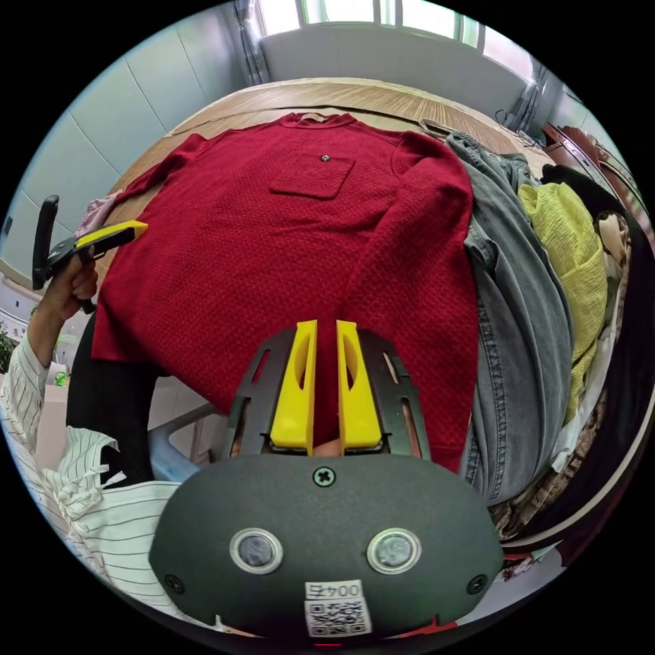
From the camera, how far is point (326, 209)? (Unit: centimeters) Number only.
23
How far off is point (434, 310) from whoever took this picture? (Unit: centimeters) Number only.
18
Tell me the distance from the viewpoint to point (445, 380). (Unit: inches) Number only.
7
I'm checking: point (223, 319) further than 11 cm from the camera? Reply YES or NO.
YES.
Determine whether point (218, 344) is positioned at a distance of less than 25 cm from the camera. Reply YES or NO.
YES.
